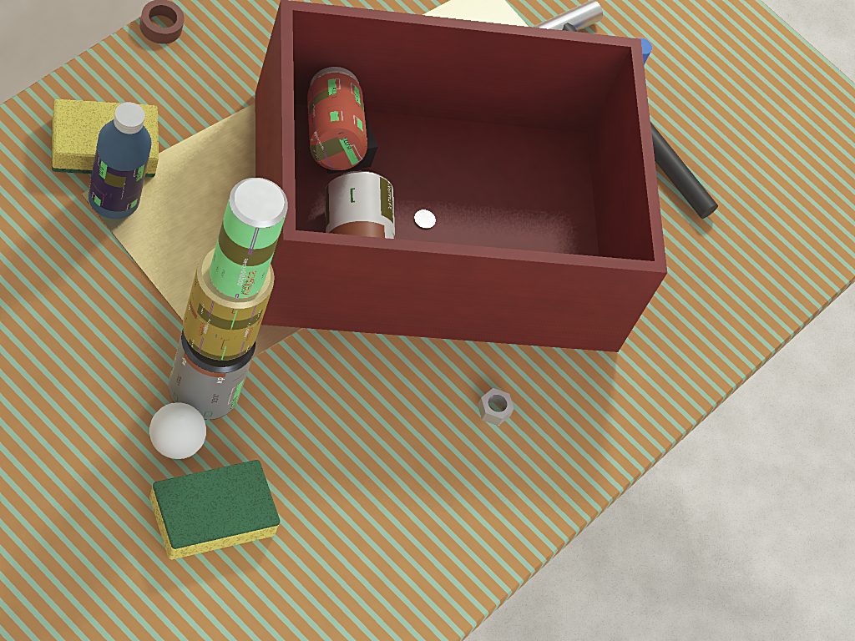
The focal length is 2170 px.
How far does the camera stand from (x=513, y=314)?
90.35 inches

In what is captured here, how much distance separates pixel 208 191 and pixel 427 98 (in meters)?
0.274

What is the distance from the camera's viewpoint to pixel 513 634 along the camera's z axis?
9.699ft

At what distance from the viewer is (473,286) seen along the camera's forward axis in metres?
2.242

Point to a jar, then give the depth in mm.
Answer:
(336, 119), 2273 mm

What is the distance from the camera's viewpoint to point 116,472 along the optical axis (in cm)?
217.2

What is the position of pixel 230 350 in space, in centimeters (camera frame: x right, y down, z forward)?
(-19.1, 2.9, 211.3)

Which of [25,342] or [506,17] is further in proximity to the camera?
[506,17]

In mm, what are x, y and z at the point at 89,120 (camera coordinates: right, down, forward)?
(-362, -214, 2328)

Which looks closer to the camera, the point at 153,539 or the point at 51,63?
the point at 153,539

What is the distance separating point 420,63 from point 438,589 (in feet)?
1.927

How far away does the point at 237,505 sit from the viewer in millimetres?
2148

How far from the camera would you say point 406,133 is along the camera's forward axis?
245.5 cm

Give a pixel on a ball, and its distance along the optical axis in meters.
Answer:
(178, 431), 2.150 meters

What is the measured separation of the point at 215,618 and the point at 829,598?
4.120ft

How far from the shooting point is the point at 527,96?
2446 millimetres

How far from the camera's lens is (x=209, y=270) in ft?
6.733

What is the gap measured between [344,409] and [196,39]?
487 mm

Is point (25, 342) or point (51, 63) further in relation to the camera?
point (51, 63)
